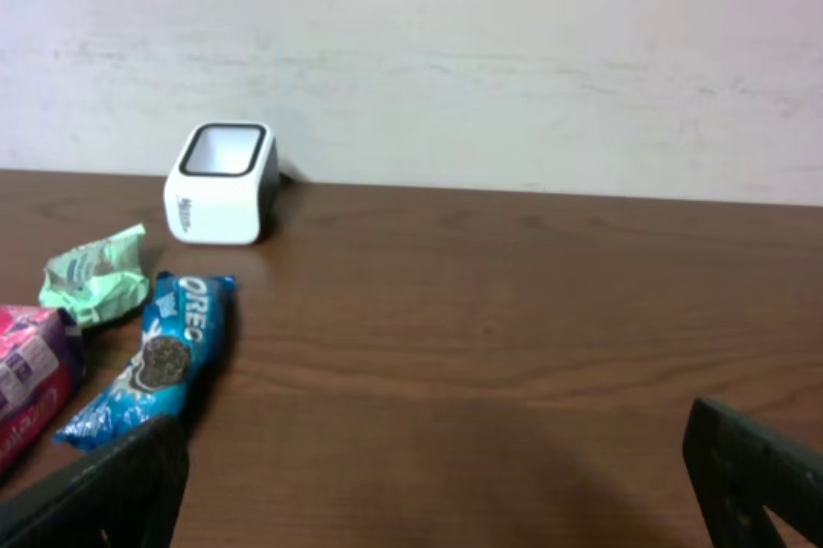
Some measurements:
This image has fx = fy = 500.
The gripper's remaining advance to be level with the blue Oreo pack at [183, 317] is 19.9 cm.
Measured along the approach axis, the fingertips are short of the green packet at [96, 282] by 24.6 cm.
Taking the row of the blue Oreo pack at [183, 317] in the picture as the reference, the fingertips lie below it.
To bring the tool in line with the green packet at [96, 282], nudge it left.
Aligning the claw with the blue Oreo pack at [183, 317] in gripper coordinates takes 15.4 cm left and 8.4 cm down.
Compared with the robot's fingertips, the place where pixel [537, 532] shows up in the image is lower.
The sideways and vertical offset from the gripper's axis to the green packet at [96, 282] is 23.9 cm left and 8.3 cm down.
